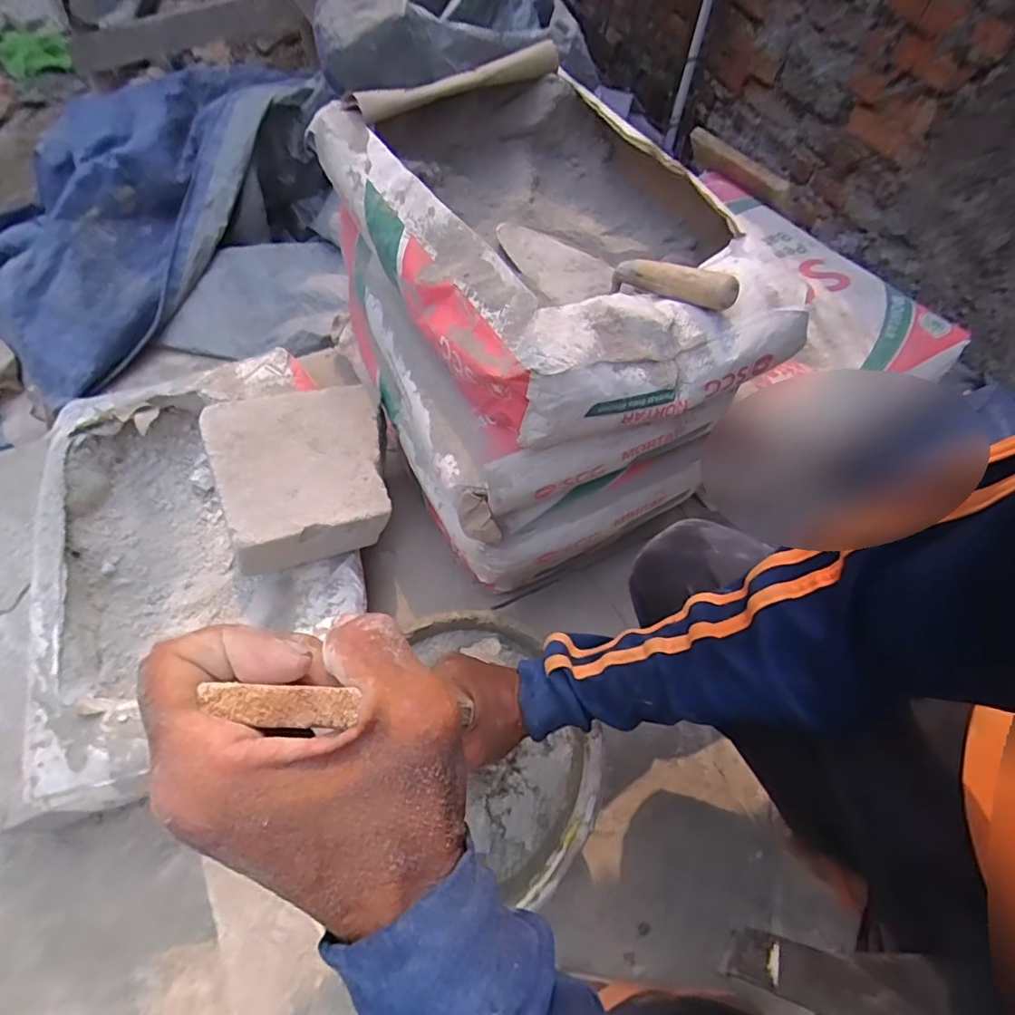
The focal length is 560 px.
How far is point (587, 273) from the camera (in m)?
0.598
